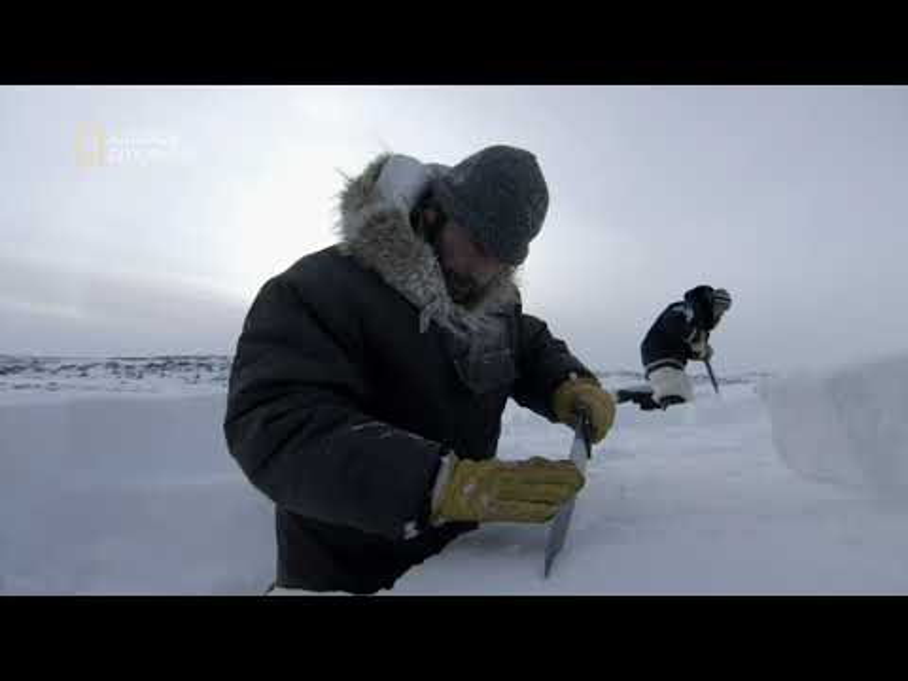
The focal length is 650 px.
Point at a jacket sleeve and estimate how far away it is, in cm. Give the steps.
Pixel: (320, 420)
Endpoints: (250, 309), (396, 538)
Apparent size = √((396 - 250)² + (538 - 309)²) = 272 px
True size ≈ 41.9 cm
Depth = focal length · true size / apparent size = 650 · 41.9 / 272 = 100.1 cm
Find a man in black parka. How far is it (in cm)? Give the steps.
Pixel: (405, 377)
Endpoints: (326, 589), (496, 146)
Apparent size = √((496 - 326)² + (589 - 146)²) = 474 px
True size ≈ 89.7 cm
Depth = focal length · true size / apparent size = 650 · 89.7 / 474 = 123.0 cm
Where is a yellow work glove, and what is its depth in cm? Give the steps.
Pixel: (504, 490)
Endpoints: (434, 496), (583, 483)
Apparent size = √((583 - 434)² + (496 - 483)²) = 150 px
True size ≈ 23.0 cm
Depth = focal length · true size / apparent size = 650 · 23.0 / 150 = 99.7 cm
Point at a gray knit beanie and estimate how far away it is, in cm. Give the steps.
Pixel: (496, 199)
Endpoints: (464, 159), (530, 241)
Apparent size = √((530 - 464)² + (241 - 159)²) = 105 px
True size ≈ 20.7 cm
Depth = focal length · true size / apparent size = 650 · 20.7 / 105 = 128.1 cm
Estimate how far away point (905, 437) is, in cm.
122.4
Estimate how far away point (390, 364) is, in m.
1.222
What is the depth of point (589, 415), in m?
1.517
